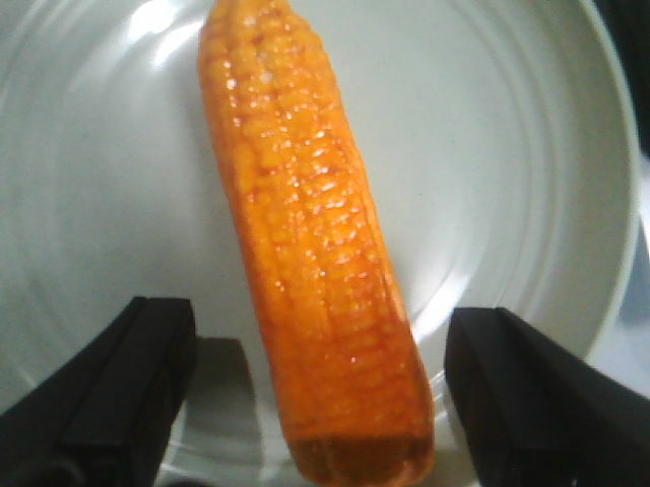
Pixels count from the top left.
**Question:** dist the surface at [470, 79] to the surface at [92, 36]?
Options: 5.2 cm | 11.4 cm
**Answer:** 11.4 cm

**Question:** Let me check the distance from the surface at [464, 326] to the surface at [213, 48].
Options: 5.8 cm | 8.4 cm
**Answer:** 8.4 cm

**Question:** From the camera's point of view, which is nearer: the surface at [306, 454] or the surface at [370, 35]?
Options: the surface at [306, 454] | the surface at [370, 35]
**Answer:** the surface at [306, 454]

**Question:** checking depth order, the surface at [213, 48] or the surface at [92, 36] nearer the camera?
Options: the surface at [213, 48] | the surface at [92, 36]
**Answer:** the surface at [213, 48]

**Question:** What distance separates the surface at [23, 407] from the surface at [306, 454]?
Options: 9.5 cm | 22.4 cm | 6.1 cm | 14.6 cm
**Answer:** 6.1 cm

